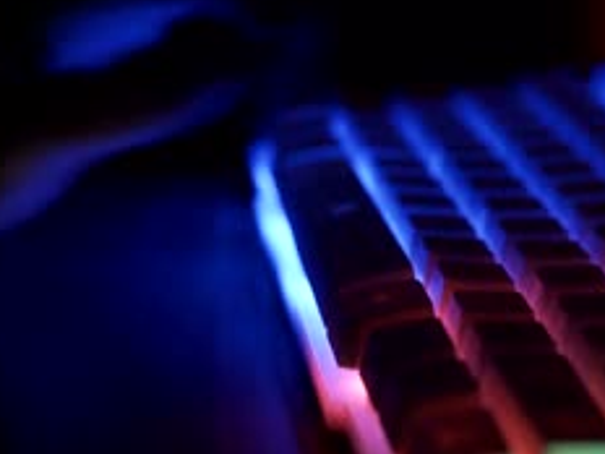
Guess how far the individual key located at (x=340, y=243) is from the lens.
387 mm
